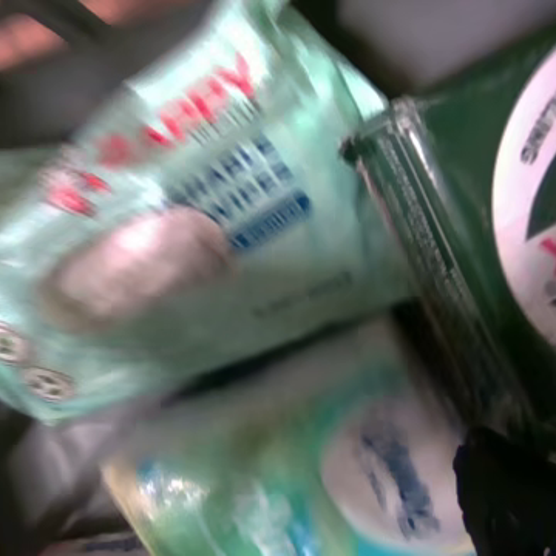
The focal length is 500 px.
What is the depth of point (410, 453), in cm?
10.0
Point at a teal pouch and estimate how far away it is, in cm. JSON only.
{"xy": [115, 260], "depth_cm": 10.2}
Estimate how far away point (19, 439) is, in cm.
15.5
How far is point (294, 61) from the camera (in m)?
0.093
